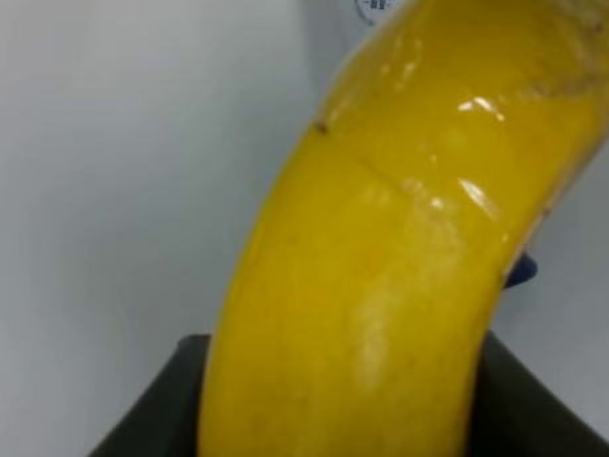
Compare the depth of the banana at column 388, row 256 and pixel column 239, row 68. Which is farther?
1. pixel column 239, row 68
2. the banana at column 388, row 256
1.
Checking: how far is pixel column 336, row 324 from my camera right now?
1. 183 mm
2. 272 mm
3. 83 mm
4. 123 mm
3.
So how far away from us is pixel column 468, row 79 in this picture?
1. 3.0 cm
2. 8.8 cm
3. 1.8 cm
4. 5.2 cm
2.
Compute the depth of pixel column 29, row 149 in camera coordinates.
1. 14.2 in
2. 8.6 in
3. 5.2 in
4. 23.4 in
1.
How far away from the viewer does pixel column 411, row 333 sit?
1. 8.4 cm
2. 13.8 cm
1.
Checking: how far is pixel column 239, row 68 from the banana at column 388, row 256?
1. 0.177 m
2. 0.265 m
2.
